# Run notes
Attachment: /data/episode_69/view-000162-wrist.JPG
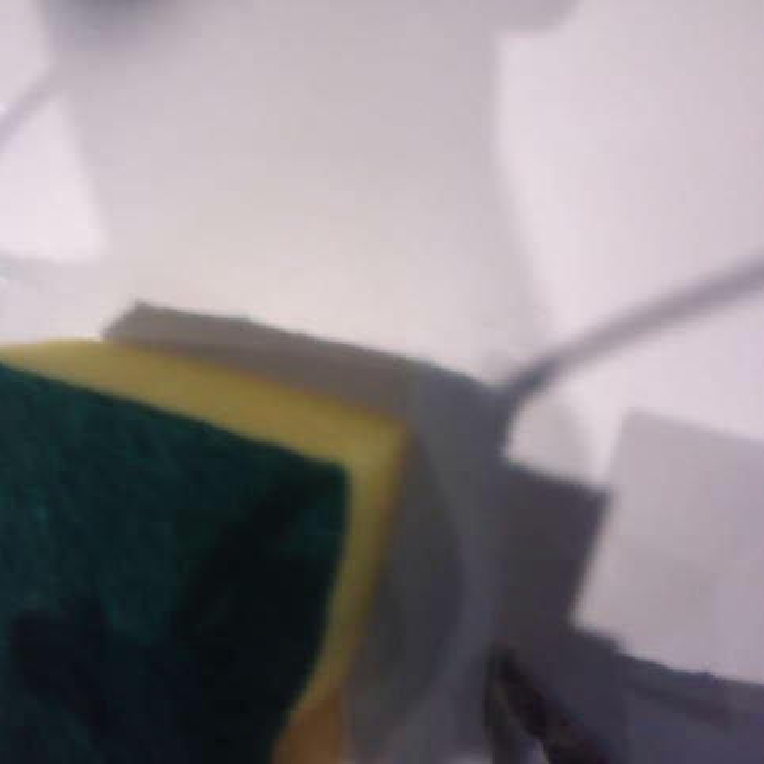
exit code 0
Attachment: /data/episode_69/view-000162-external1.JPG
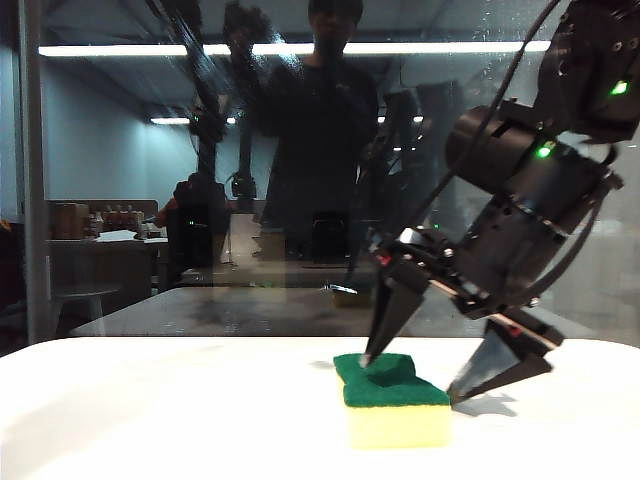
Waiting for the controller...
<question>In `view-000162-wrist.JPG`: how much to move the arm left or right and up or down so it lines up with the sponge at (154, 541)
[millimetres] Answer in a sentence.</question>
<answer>Aiming the tool tip at the sponge at (154, 541) without moving forward requires 7 mm left and 20 mm up.</answer>
